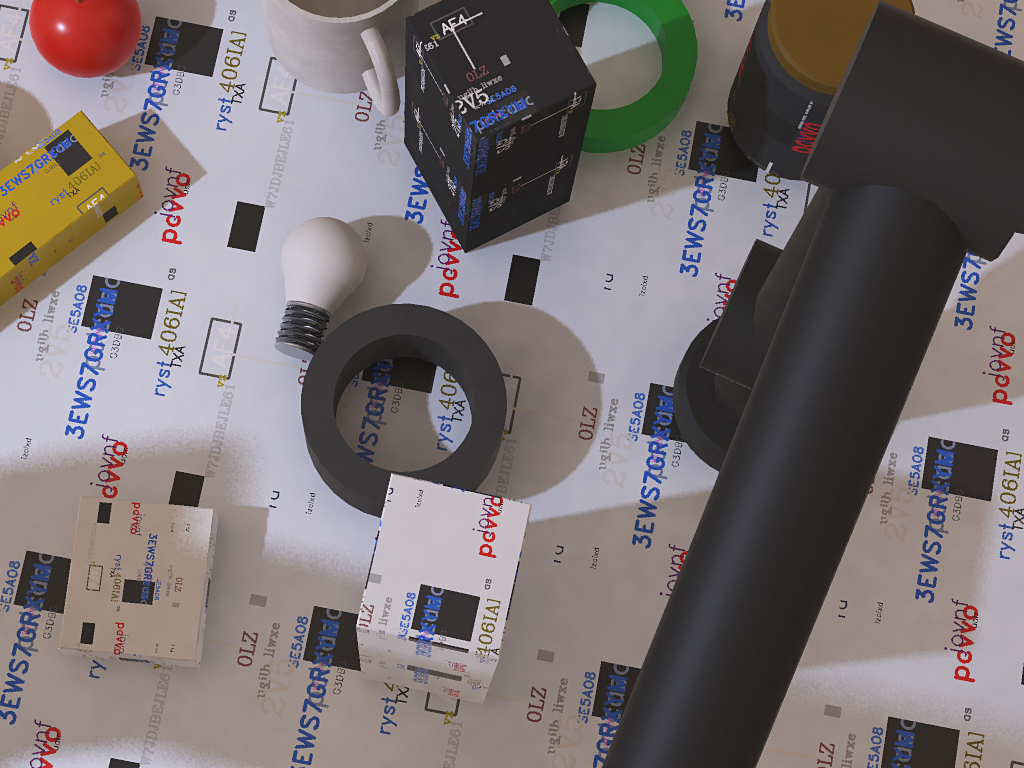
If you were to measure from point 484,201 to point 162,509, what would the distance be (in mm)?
239

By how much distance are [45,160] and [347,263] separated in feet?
0.581

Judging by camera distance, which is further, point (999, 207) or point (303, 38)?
point (303, 38)

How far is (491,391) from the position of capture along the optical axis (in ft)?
4.058

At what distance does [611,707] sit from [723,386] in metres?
0.185

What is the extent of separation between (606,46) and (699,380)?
21.7cm

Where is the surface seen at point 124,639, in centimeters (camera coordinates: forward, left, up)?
(121.4, 20.5, -13.5)

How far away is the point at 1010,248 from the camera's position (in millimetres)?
1322

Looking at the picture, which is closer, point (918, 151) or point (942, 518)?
point (918, 151)

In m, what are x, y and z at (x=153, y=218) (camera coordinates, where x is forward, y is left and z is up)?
(1.301, 0.203, 0.094)

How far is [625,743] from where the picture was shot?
2.837ft

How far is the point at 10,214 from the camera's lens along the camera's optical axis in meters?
1.258

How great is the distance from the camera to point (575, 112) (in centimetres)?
116.4

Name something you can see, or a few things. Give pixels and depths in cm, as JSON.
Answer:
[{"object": "bulb", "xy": [317, 281], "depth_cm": 125.4}, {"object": "box", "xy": [139, 581], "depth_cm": 122.2}]

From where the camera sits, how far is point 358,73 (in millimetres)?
1297

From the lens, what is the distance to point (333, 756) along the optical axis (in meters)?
1.233

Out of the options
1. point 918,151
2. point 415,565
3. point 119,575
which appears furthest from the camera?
point 119,575

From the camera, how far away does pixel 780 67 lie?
1.204 meters
